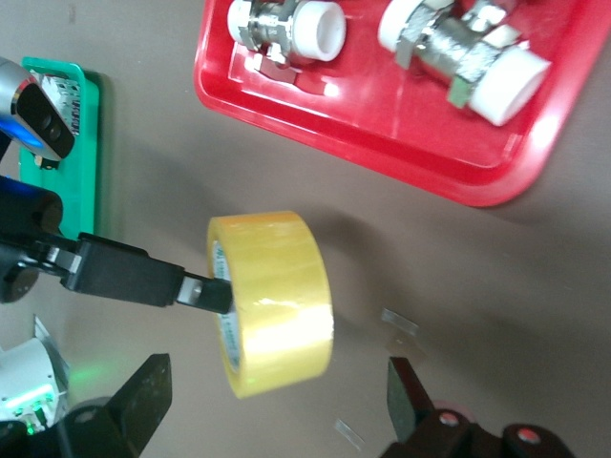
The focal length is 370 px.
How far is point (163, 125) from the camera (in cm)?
46.9
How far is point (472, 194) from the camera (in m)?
0.232
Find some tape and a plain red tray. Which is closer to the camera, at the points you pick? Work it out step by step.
Tape: pixel (277, 329), depth ≈ 20.0 cm
Plain red tray: pixel (385, 118), depth ≈ 29.2 cm
Compare the depths: 20.0 < 29.2
Answer: tape
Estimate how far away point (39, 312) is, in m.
0.818
